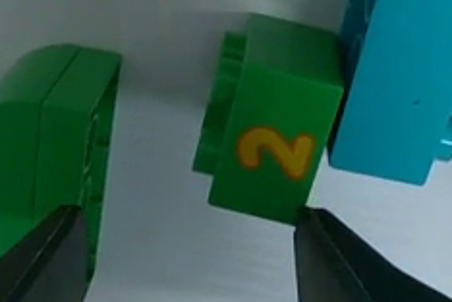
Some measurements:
[request] Would moving the dark green lego located at x=28, y=153 rightward in the camera view bring it horizontally closer to the small green plastic brick located at x=277, y=93?
[reply] Yes.
[request] Would rotating the camera to the left push the dark green lego located at x=28, y=153 further from the centre of view?
[reply] No.
[request] Cropping in from just one edge, from which edge, bottom or top, would the small green plastic brick located at x=277, y=93 survive longer than the dark green lego located at x=28, y=153?
[reply] Bottom.
[request] If the image is revealed gradually from the bottom up, which of the dark green lego located at x=28, y=153 or the small green plastic brick located at x=277, y=93 appears first?
[reply] The dark green lego.
